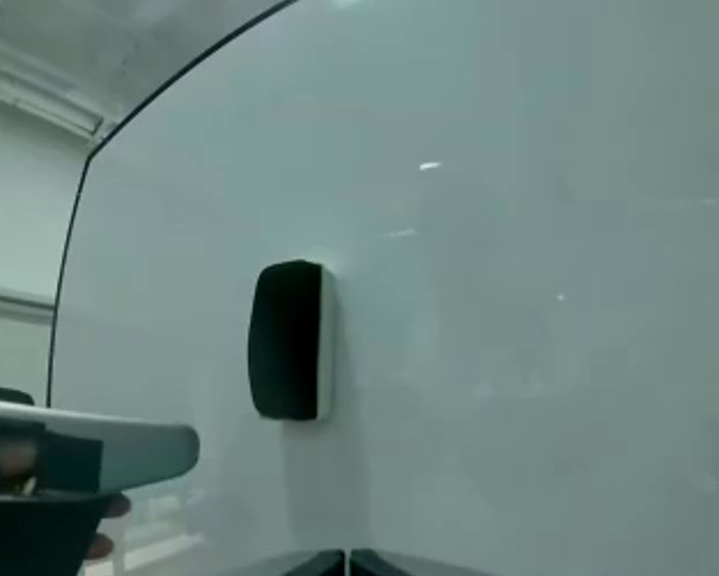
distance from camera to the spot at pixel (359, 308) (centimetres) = 24.2
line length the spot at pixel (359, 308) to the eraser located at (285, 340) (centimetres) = 5.7
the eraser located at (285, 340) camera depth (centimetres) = 21.4
